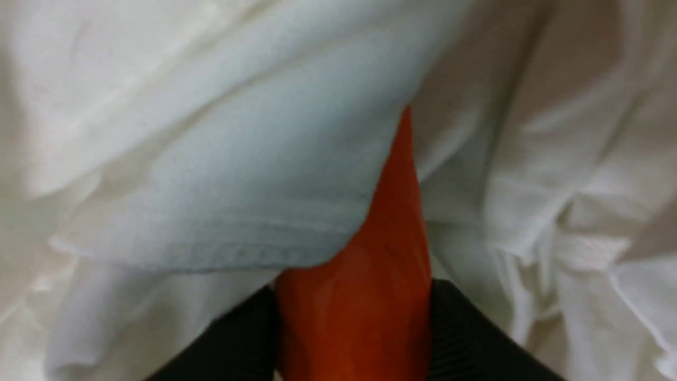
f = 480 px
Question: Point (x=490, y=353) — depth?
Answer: 8.2 cm

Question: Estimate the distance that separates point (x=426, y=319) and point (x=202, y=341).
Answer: 4.6 cm

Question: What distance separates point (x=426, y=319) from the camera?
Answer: 10.2 cm

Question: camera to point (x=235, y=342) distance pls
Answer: 8.6 cm

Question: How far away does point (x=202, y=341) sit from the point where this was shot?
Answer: 8.5 cm

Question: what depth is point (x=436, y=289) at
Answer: 10.8 cm

